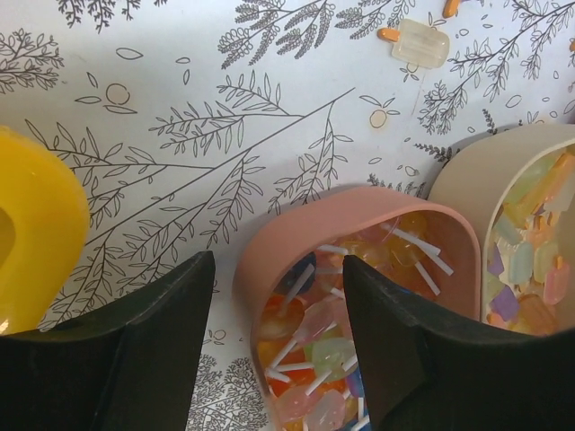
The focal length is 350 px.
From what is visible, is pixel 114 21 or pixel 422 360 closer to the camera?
pixel 422 360

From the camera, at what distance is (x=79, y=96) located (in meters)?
0.118

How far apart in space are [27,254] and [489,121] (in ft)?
0.665

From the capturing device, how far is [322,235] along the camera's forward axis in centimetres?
12.1

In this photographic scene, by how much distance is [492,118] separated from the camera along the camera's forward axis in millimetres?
182

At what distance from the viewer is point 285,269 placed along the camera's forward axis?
0.117 m

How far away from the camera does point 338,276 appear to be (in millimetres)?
155

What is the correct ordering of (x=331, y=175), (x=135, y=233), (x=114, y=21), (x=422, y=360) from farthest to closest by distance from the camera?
(x=331, y=175), (x=135, y=233), (x=114, y=21), (x=422, y=360)

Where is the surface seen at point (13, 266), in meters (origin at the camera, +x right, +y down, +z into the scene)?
(-0.054, 0.010, 0.070)

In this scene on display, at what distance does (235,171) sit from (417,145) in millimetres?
90

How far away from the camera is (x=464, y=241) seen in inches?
5.68

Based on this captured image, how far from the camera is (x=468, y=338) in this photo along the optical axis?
63 mm

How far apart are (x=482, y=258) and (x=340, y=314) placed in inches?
2.55

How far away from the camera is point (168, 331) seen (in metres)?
0.091

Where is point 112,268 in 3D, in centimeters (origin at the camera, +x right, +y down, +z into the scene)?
(-6.7, 2.0, 13.9)

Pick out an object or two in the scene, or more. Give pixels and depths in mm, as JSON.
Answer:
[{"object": "beige tray", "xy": [467, 189], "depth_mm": 159}, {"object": "pink tray", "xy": [296, 235], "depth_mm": 129}]

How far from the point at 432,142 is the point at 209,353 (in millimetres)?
149

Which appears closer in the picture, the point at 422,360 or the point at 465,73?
the point at 422,360
